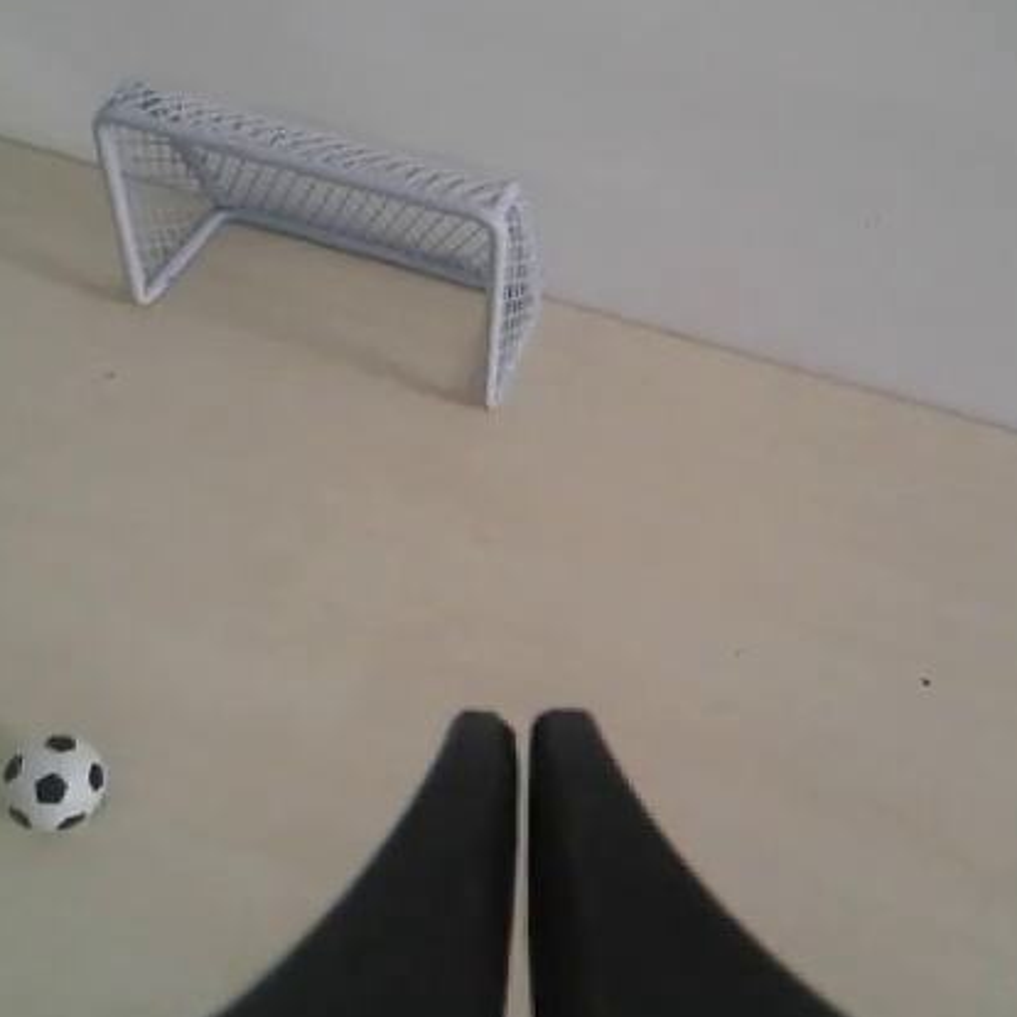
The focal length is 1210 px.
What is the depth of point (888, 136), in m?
0.533
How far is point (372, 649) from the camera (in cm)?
52.3
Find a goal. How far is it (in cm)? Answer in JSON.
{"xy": [448, 210], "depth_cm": 52.1}
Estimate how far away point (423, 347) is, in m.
0.644
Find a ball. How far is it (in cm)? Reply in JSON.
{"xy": [55, 779], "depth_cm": 44.0}
